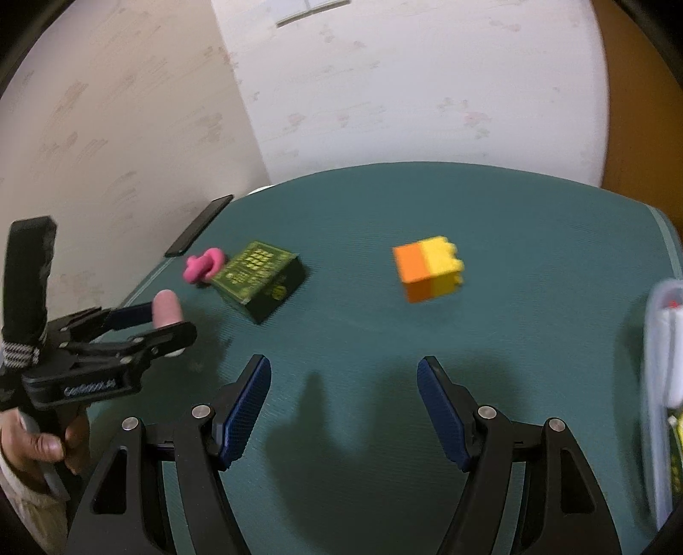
Of pixel (474, 136) and pixel (252, 346), which one is farther from the camera?
Answer:
pixel (474, 136)
From where the camera is, is pixel (219, 187) the more distant one compared to pixel (377, 343)?
Answer:
yes
Please tell me whether pixel (324, 108) or pixel (547, 232) is farther from the camera.
Answer:
pixel (324, 108)
How far away from the viewer does pixel (526, 325) sit (m)?
Answer:
0.149
Determine the distance from pixel (219, 187) to pixel (324, 108). Give it in m.
Answer:
0.285
